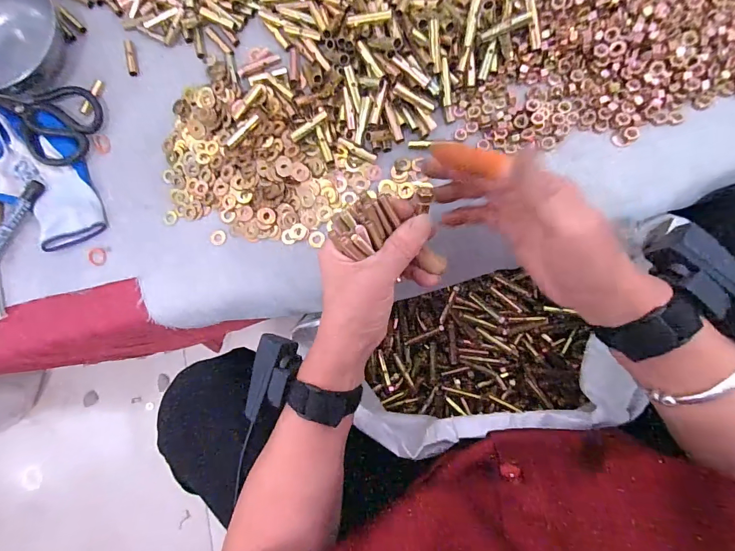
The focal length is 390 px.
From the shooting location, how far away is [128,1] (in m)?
0.421

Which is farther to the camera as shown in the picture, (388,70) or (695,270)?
(388,70)

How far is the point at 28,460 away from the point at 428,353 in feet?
3.288

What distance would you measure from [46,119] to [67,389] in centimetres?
63.6

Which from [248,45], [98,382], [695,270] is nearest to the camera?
[695,270]

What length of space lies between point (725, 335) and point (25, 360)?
0.644m

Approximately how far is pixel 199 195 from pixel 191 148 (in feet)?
0.174

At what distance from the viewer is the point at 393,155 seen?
39.0 cm

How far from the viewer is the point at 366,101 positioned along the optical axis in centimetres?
37.1

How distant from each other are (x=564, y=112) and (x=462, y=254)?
0.159 meters

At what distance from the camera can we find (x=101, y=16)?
428 millimetres

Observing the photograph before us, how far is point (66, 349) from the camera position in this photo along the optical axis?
0.424m

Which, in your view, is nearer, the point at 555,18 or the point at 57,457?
the point at 555,18

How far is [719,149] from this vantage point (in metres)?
0.370

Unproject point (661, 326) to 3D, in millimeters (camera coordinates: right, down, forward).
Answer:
(186, 32, 271)

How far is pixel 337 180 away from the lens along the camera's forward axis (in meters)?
0.392

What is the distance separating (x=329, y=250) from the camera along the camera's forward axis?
0.308m

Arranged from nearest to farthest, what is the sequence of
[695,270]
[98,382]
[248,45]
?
[695,270] < [248,45] < [98,382]

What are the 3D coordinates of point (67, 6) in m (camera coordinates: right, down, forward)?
(-0.358, -0.321, 0.423)

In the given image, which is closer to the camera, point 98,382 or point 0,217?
point 0,217

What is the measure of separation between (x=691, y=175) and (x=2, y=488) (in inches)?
52.62

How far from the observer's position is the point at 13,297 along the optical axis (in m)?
0.390

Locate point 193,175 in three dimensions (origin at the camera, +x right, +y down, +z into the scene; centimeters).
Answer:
(-18.7, -10.7, 39.5)
